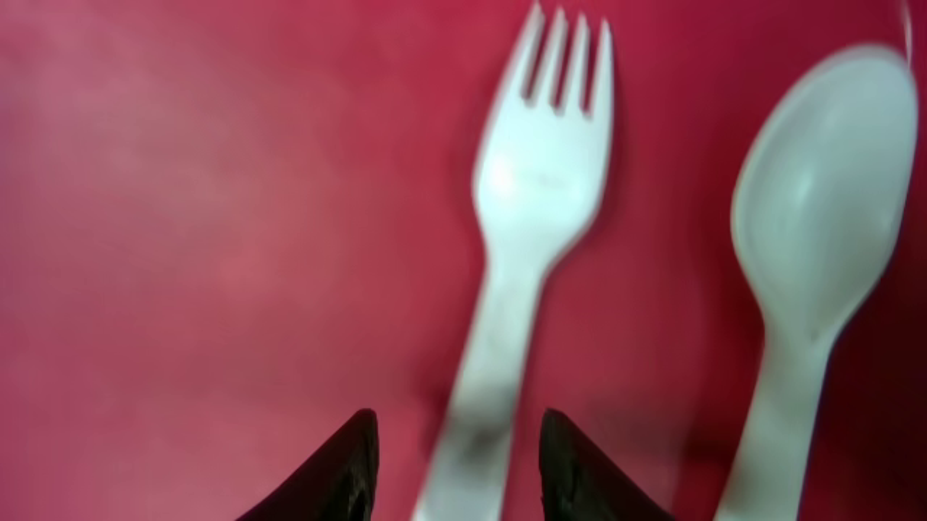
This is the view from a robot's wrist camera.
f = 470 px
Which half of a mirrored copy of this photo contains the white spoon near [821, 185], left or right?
Left.
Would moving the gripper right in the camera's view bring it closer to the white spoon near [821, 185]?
Yes.
